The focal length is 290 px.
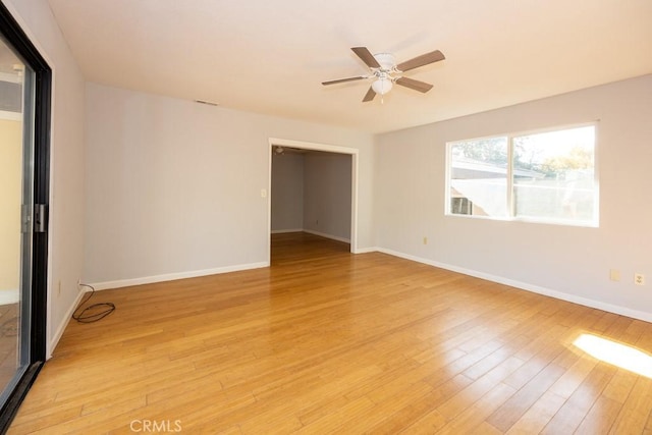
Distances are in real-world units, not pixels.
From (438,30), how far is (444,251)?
3550 millimetres

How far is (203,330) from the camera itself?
8.45ft

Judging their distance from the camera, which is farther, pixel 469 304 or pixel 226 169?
pixel 226 169

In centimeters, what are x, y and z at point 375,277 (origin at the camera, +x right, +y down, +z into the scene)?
(73, 89, 427)

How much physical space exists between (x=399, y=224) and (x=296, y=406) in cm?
441

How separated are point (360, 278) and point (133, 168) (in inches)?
133

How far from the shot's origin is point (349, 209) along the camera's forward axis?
715 cm

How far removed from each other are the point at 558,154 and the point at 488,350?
9.05ft

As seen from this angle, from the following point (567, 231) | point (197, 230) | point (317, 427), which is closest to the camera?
point (317, 427)

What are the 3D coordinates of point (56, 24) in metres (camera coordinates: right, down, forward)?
(-2.06, -1.47, 2.19)

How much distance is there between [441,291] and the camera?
3.70 metres

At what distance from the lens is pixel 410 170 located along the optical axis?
213 inches

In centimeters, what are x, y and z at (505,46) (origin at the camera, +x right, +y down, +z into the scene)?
(150, -143, 239)

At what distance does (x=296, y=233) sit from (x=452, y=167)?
16.2ft

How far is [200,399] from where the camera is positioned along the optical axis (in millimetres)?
1716

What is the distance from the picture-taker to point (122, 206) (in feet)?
11.9

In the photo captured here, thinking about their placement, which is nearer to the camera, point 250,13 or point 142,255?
point 250,13

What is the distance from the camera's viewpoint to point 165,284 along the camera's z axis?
12.4 ft

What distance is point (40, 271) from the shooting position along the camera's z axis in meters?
2.01

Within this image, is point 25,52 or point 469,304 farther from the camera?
point 469,304

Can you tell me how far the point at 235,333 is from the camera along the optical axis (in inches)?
99.7

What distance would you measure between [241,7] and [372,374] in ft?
8.77

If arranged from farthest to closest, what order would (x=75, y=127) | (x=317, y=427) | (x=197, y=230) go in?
(x=197, y=230) > (x=75, y=127) > (x=317, y=427)
